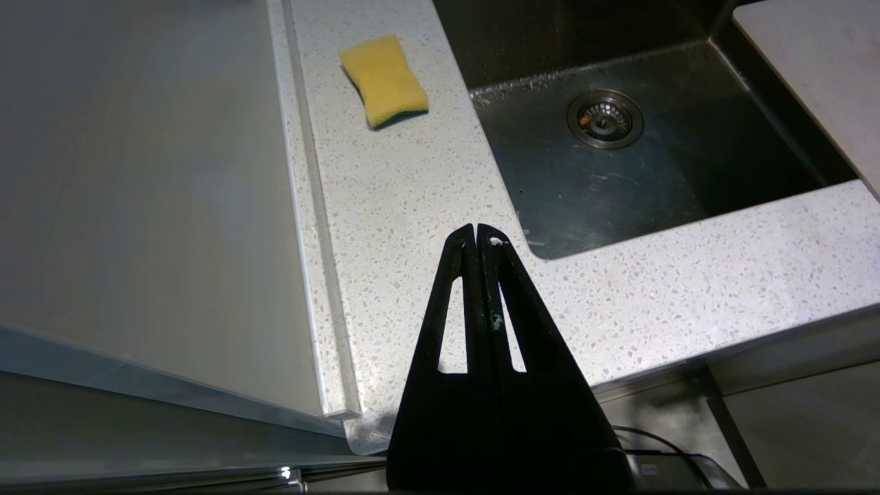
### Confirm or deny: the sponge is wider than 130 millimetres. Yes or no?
No

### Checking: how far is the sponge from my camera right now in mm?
In camera coordinates, the sponge has a depth of 427 millimetres.

